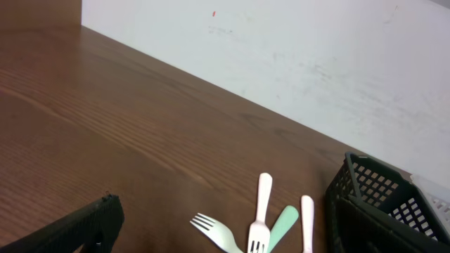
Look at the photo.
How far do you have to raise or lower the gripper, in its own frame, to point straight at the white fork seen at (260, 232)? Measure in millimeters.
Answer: 185 down
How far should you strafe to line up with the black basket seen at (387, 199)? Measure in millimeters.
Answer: 259 to the right
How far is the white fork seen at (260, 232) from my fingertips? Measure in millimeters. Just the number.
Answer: 235
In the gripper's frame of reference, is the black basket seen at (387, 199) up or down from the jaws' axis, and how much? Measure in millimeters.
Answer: 193 down
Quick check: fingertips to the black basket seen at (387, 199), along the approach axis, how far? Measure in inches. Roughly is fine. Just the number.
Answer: 8
